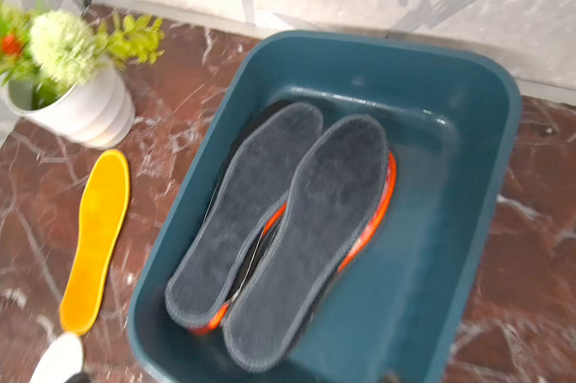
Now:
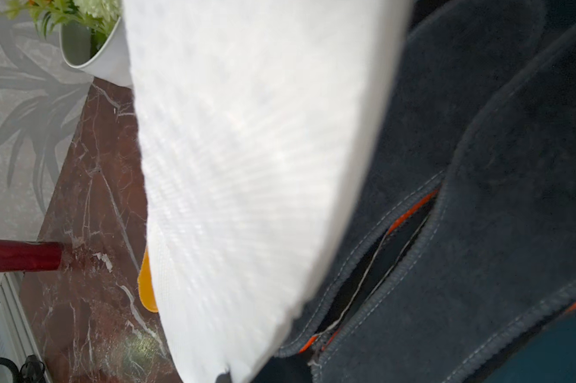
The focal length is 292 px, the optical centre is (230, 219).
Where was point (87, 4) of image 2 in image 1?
[52, 72]
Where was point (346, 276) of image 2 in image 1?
[241, 258]
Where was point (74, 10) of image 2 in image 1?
[36, 73]
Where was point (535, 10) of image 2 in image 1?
[318, 117]
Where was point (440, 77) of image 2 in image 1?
[282, 144]
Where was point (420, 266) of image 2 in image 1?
[281, 245]
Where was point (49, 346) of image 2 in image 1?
out of view
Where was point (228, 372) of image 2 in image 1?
moved
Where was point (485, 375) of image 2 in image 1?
[318, 301]
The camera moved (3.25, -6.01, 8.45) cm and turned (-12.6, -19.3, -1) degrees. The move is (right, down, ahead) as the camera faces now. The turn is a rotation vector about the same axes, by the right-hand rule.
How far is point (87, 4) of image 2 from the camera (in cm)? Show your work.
In image 1: (52, 72)
Lens distortion: small, but non-square pixels can throw off triangulation
Estimated depth ≈ 21.8 cm
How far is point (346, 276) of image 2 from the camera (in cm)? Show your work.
In image 1: (241, 258)
Lens distortion: small
With the camera's turn undone = (241, 258) rotated by (12.6, 19.3, 1) degrees = (345, 194)
Disparity in y = 194 − 276 = -82 px
Pixels from centre = 194 − 219 = -25 px
Depth = (focal length × move down − pixels from centre × move ahead) ÷ disparity = (292 × (-6.01) − (-25) × 8.45) ÷ (-82) = (-1754.92 − (-211.25)) ÷ (-82) = -1543.67 ÷ (-82) = 18.8 cm
